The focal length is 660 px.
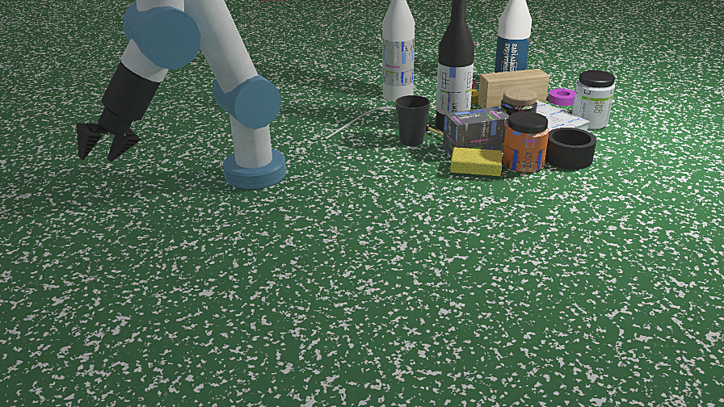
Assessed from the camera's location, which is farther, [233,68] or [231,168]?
[231,168]

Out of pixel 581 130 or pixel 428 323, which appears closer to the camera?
pixel 428 323

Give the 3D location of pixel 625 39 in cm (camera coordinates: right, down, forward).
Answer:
(81.0, -50.6, 201.8)

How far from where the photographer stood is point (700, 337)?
88.0cm

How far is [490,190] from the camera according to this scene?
48.51 inches

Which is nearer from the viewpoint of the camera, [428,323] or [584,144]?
[428,323]

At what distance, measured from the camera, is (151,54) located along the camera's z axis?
3.269 ft

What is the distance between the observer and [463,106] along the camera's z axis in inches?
56.21

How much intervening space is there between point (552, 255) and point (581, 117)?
0.516m

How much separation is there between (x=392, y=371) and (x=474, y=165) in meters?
0.543

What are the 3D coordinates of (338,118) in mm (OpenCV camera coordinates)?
(-56, -200, 1535)

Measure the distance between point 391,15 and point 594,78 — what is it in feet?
1.564

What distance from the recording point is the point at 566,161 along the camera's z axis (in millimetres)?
1290

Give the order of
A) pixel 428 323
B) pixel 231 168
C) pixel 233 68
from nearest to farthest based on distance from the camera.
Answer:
pixel 428 323 < pixel 233 68 < pixel 231 168

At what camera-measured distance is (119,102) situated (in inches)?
41.01

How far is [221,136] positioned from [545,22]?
49.80 inches

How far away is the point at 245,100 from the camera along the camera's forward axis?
1.159 m

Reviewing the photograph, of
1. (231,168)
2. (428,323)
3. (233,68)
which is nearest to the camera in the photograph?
(428,323)

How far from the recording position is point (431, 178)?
1274 millimetres

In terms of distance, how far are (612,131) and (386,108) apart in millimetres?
514

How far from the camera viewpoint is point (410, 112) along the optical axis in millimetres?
1350

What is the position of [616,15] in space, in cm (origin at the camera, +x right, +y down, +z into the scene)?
(87.3, -64.4, 224.5)

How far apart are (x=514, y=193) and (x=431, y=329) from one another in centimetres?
41.6
